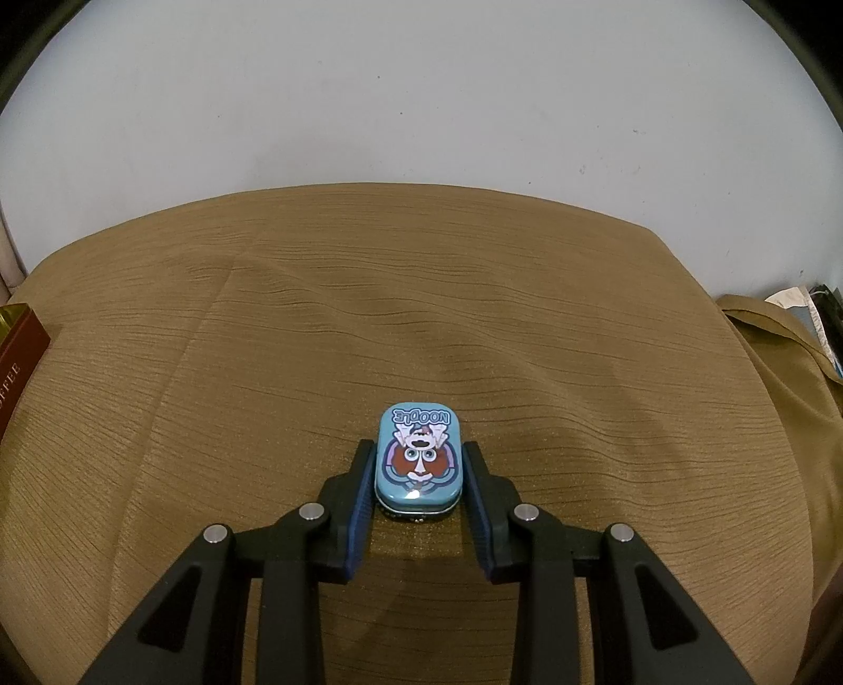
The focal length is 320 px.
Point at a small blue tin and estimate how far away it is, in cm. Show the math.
Location: (420, 448)
Opposite edges: (376, 460), (461, 460)
Size in the image = 461 - 376 = 85 px
Actual size ≈ 2.7 cm
Depth = focal length × actual size / size in the image = 320 × 2.7 / 85 = 10.2 cm
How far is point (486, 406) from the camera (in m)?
0.15
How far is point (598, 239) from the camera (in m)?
0.27
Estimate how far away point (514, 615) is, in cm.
8.4
